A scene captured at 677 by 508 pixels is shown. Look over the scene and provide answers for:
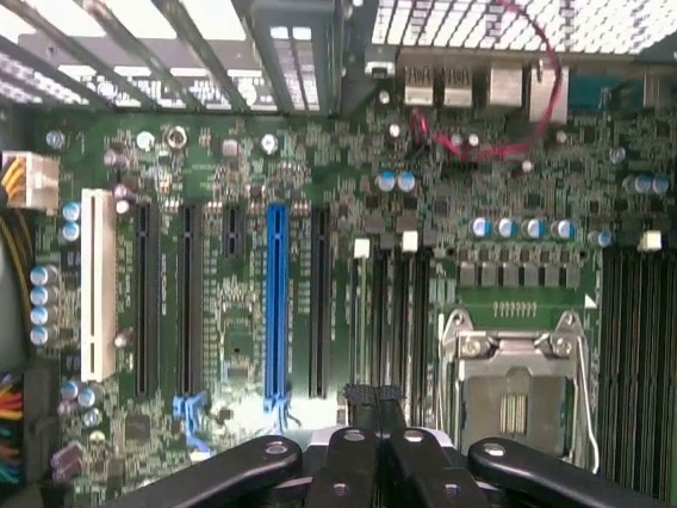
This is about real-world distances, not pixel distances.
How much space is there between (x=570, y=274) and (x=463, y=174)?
0.071 metres

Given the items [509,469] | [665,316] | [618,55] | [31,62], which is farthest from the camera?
[665,316]

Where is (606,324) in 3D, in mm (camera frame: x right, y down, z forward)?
(133, 35, 228)

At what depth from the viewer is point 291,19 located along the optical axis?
12.4 centimetres

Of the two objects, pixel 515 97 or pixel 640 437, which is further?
pixel 640 437

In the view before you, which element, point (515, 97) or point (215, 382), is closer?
point (515, 97)

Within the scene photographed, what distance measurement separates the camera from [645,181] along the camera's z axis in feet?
0.722

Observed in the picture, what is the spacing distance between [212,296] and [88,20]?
0.129m

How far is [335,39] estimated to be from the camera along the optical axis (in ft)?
0.456

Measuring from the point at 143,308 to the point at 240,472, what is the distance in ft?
0.497

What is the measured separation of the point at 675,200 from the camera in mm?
230

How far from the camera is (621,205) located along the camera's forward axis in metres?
0.229

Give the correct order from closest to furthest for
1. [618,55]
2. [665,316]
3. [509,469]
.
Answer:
[509,469] < [618,55] < [665,316]

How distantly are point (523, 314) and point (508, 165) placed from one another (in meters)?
0.074

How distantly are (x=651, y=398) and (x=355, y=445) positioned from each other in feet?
0.658

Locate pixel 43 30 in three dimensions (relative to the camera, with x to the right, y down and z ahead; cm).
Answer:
(-8.8, -6.6, 14.1)

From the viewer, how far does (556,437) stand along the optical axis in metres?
0.229

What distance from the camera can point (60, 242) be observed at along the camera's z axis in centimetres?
22.6

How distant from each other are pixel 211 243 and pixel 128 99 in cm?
7.3

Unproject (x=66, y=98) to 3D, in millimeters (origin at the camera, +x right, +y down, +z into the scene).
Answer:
(-118, -68, 206)

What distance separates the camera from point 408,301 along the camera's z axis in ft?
0.746

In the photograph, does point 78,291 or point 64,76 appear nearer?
point 64,76

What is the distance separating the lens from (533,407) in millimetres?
228
